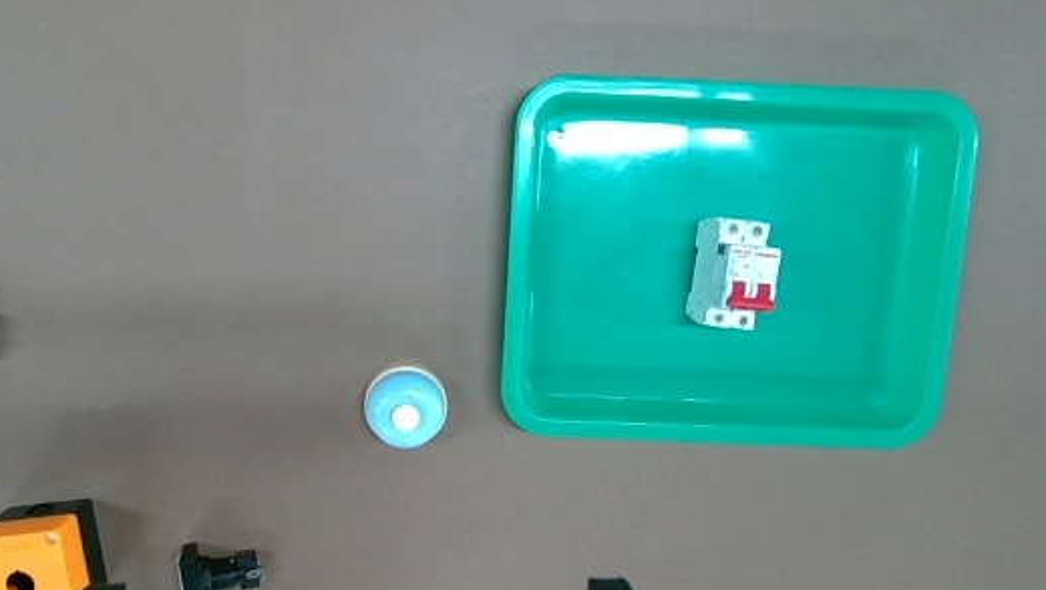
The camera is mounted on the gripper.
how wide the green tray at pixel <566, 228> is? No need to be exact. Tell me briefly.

The green tray at pixel <566, 228>: about 0.34 metres.

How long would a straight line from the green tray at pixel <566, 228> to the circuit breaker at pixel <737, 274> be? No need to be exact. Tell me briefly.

Roughly 0.13 metres.

